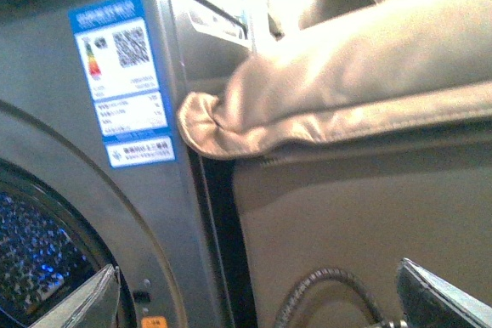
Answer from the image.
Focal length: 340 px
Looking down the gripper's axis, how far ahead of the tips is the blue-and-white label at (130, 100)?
0.20 meters
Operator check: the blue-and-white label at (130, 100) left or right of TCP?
left
